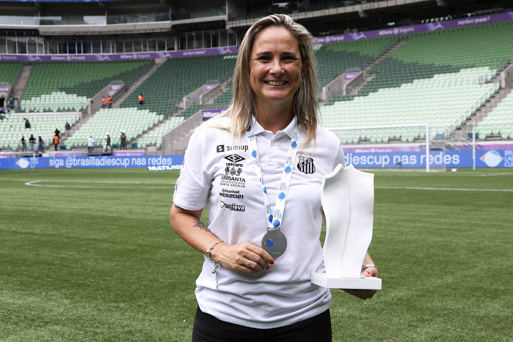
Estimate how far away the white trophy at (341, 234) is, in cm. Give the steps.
Opposite edges: (349, 164), (348, 289)
Real size: about 39.6 cm
Apparent size = sqrt((349 - 348)^2 + (289 - 164)^2) = 125 px
Focal length: about 510 px
Distance = focal length * real size / apparent size = 510 * 39.6 / 125 = 161.6 cm
